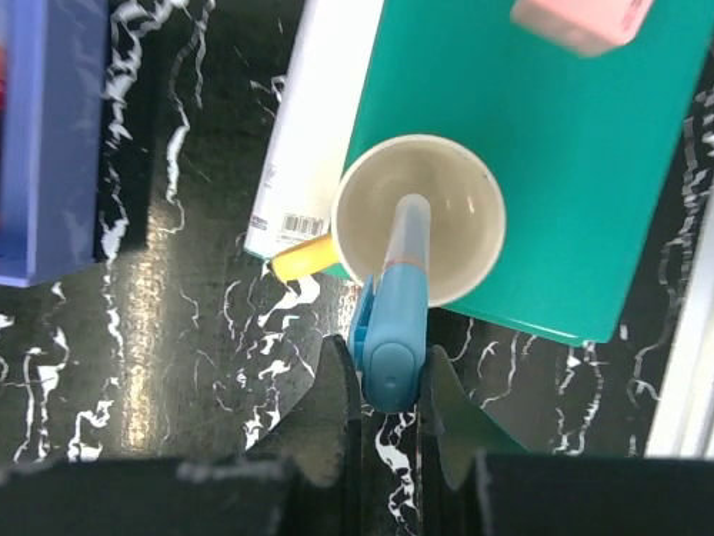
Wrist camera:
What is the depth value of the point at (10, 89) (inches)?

14.3 inches

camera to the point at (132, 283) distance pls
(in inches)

15.1 inches

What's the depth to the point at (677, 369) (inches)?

14.5 inches

